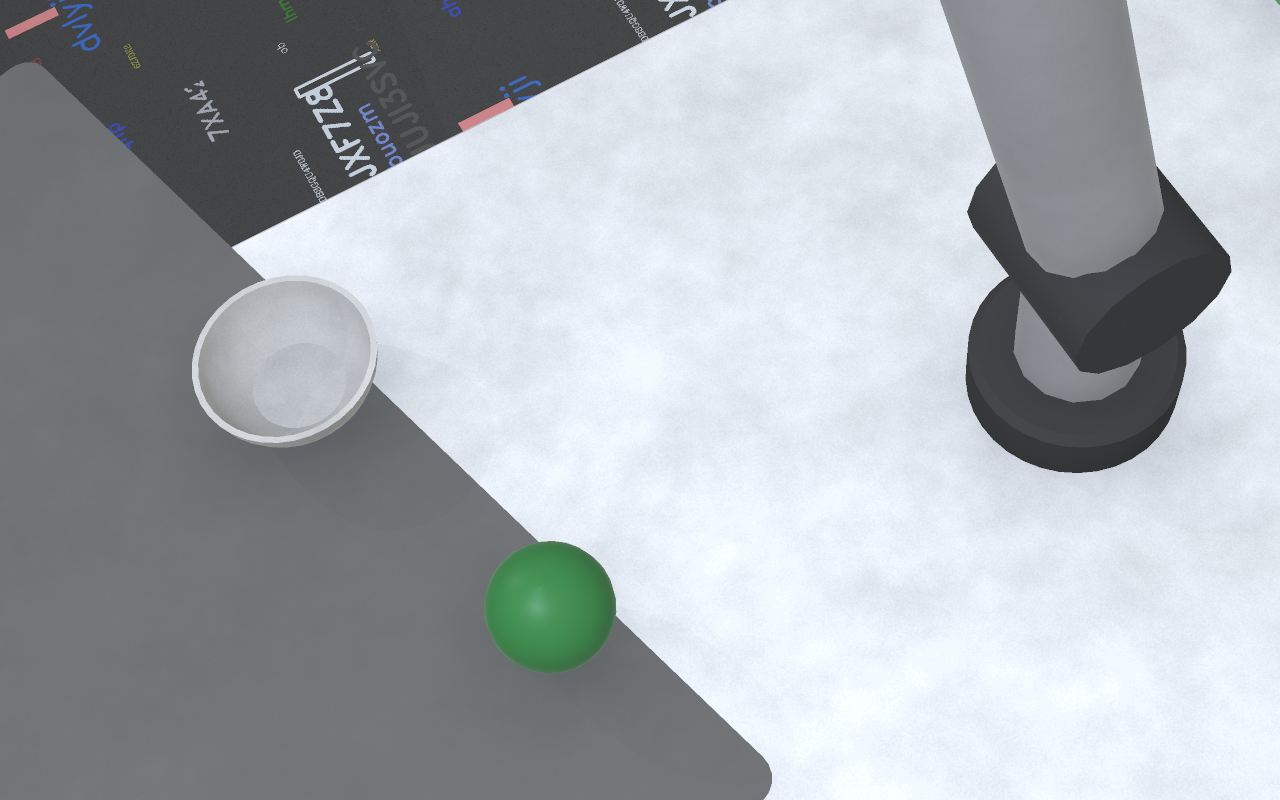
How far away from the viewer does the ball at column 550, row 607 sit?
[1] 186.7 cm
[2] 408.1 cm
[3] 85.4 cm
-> 3
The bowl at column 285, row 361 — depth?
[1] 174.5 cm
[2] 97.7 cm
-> 2
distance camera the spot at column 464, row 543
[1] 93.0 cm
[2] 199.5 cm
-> 1
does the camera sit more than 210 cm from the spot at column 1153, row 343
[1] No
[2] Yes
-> 1
